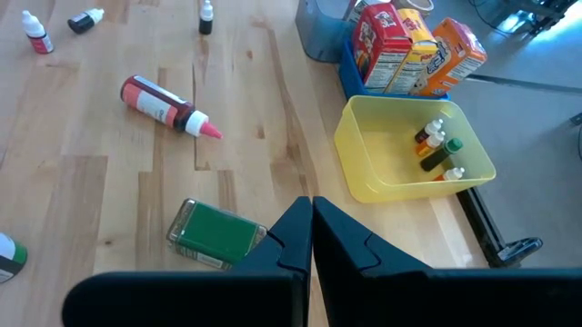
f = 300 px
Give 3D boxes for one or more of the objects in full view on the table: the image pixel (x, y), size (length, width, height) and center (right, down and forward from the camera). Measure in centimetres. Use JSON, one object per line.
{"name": "red bottle with pink tip", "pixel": [139, 93], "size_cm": [11.8, 2.9, 3.5], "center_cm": [-13.4, -5.4, 33.4]}
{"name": "yellow plastic bin", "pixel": [375, 143], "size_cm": [19.0, 13.2, 6.5], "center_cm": [15.5, -1.6, 39.3]}

